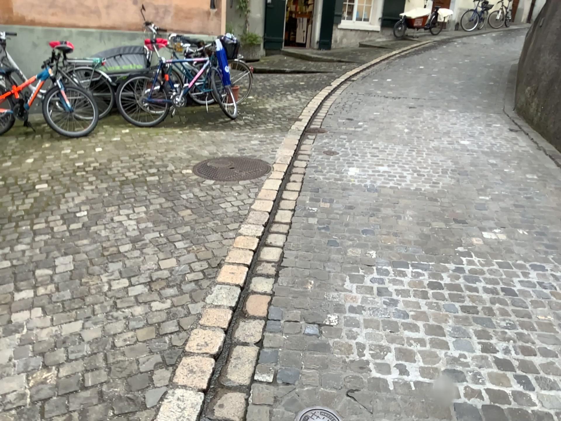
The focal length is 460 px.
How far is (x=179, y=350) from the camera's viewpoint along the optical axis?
2.07 metres

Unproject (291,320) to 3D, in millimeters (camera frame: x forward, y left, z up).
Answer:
(2361, -80, -557)

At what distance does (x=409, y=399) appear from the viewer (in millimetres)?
1896

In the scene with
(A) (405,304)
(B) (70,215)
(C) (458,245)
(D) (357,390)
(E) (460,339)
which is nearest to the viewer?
(D) (357,390)

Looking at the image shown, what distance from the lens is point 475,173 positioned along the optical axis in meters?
4.60

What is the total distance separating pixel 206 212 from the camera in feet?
11.4

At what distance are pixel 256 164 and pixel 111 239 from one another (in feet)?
5.94

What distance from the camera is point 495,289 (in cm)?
267

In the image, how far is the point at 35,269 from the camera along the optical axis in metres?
2.75

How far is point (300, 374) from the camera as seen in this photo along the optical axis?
6.58ft

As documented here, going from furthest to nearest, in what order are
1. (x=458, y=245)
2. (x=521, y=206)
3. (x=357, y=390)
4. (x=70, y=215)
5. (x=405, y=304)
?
(x=521, y=206), (x=70, y=215), (x=458, y=245), (x=405, y=304), (x=357, y=390)

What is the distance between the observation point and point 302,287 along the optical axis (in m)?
2.64

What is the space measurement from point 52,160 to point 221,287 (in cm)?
328

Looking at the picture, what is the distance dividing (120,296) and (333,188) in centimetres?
220

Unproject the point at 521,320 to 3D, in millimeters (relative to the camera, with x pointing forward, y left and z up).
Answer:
(2408, -1278, -568)

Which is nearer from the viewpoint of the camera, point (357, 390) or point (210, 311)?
point (357, 390)

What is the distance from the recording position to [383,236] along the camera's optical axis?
129 inches

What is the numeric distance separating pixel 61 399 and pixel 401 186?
3.26 meters

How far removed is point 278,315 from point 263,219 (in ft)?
3.68

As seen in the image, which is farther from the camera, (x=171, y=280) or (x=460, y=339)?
(x=171, y=280)

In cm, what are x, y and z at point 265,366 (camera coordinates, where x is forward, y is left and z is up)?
(205, 5, -69)

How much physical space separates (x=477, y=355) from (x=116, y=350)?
1.66 meters
